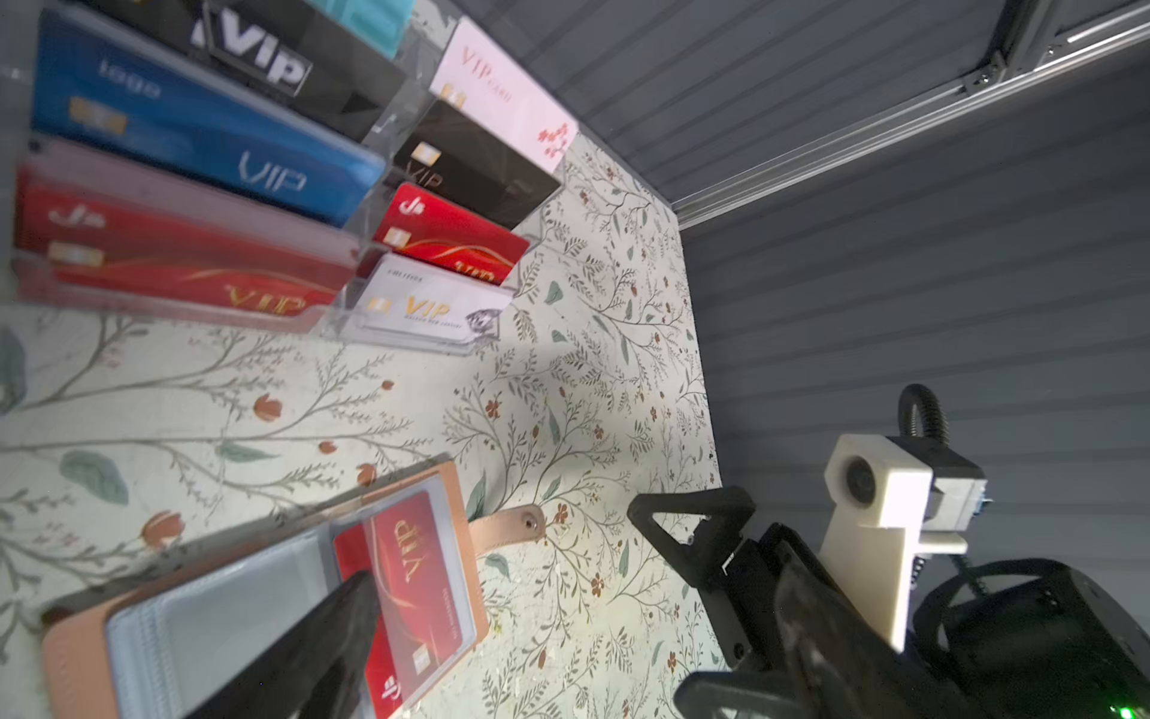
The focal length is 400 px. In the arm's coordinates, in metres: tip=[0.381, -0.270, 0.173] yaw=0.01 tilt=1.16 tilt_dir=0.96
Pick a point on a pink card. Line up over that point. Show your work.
Pink card: pixel (498, 87)
Where the gripper would land: (300, 565)
Offset right in the image ≈ 0.005 m
Offset up in the image ≈ 0.202 m
Image right, in the arm's axes = (cos(yaw), sin(yaw)) = (cos(0.01), sin(0.01)) = (1.000, 0.010)
Image up, in the arm's axes = (-sin(yaw), cos(yaw)) = (-0.010, 1.000)
Move = offset right × image right + offset up × image up = 0.005 × (1.000, 0.010) + 0.202 × (-0.010, 1.000) = (0.003, 0.202) m
New position = tip + move = (0.381, -0.270) + (0.003, 0.202) = (0.384, -0.068) m
Distance to move = √(0.003² + 0.202²) = 0.202 m
Lined up before moving (within 0.02 m)? 0.202 ≥ 0.02, so no
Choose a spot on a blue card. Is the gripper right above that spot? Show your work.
Blue card: pixel (186, 142)
Where the gripper would land: (300, 565)
Offset right in the image ≈ -0.080 m
Offset up in the image ≈ 0.128 m
Image right, in the arm's axes = (cos(yaw), sin(yaw)) = (cos(0.01), sin(0.01)) = (1.000, 0.010)
Image up, in the arm's axes = (-sin(yaw), cos(yaw)) = (-0.010, 1.000)
Move = offset right × image right + offset up × image up = -0.080 × (1.000, 0.010) + 0.128 × (-0.010, 1.000) = (-0.081, 0.127) m
New position = tip + move = (0.381, -0.270) + (-0.081, 0.127) = (0.300, -0.143) m
Distance to move = √((-0.081)² + 0.127²) = 0.151 m
Lined up (within 0.02 m)? 0.151 ≥ 0.02, so no
